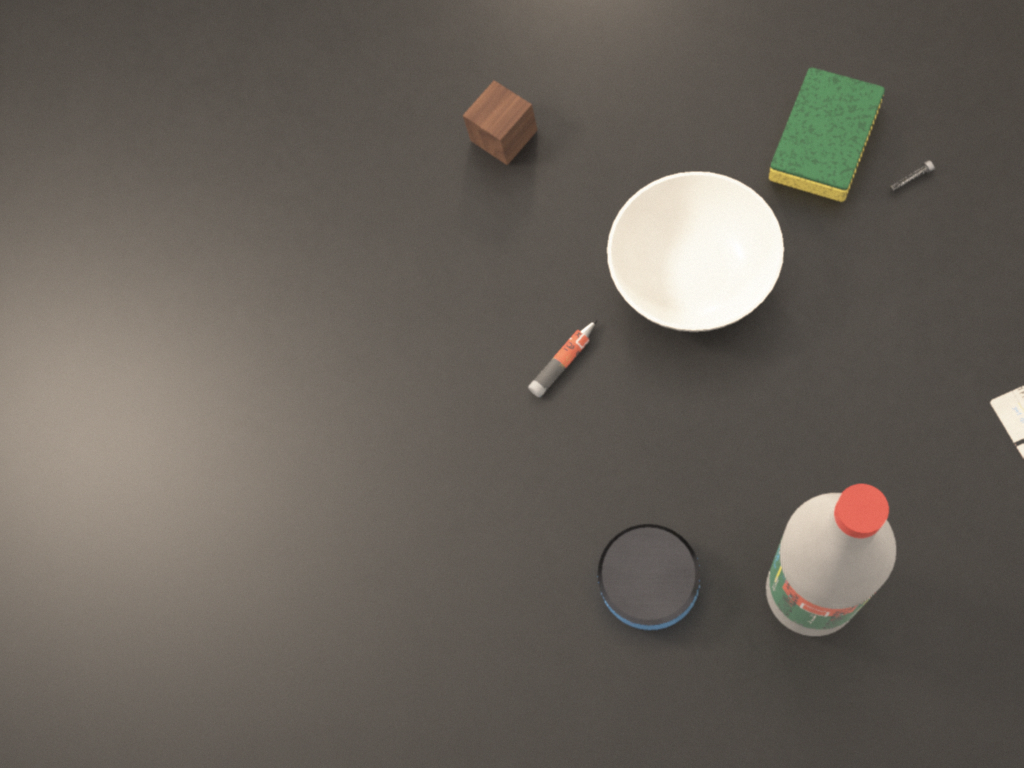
1. I'm trying to figure out if the bottle at [831, 560] or the marker at [561, 360] is closer to the camera. Which? Reply in plain English.
It looks like the bottle is nearer.
2. Check whether the distance from the camera to the can at [649, 576] is below 200 centimeters. (yes/no)
yes
3. What's the depth to the spot at pixel [992, 402], in cm? Reply in plain English.
The spot at pixel [992, 402] sits about 103.4 centimeters away.
